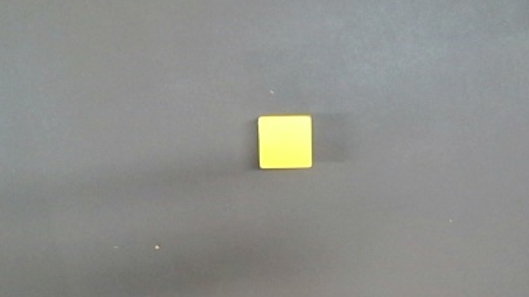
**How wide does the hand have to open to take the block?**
0.049 m.

